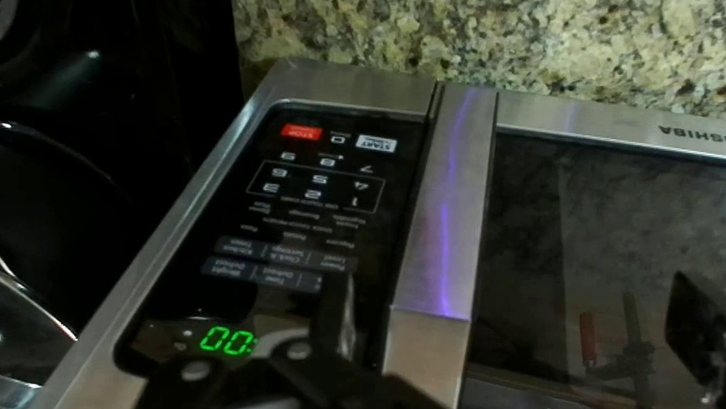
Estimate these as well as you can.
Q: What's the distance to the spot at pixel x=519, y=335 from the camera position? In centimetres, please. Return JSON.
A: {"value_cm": 20.9}
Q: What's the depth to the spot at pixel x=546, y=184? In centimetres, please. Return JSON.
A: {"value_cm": 27.7}
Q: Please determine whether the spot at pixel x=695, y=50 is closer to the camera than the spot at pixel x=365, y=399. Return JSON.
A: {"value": false}
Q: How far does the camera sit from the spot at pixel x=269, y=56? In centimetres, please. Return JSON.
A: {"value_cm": 39.5}
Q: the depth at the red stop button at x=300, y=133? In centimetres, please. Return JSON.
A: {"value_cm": 30.4}
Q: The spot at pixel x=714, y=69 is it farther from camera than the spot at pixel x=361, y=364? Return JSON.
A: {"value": true}
